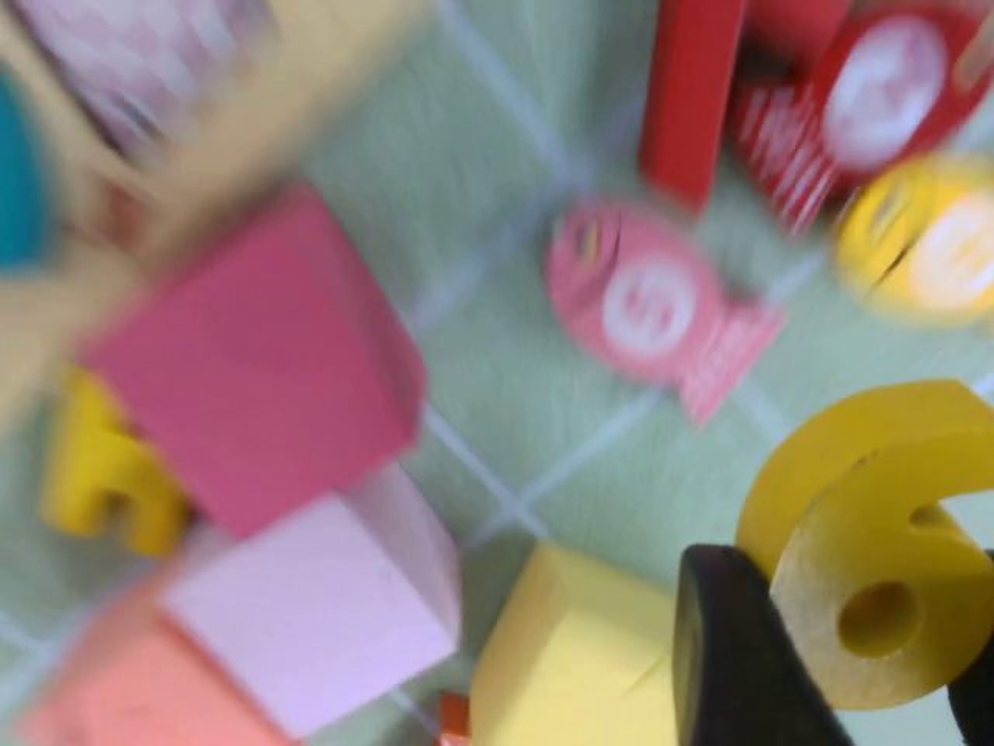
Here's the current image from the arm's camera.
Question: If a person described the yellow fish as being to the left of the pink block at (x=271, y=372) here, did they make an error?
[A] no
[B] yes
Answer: B

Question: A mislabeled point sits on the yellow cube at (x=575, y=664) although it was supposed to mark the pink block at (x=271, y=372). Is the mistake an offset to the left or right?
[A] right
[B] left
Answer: A

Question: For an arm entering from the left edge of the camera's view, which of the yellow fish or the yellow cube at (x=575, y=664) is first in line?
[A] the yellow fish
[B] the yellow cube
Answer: B

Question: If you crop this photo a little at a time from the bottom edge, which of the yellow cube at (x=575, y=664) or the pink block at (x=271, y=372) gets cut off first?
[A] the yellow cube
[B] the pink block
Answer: A

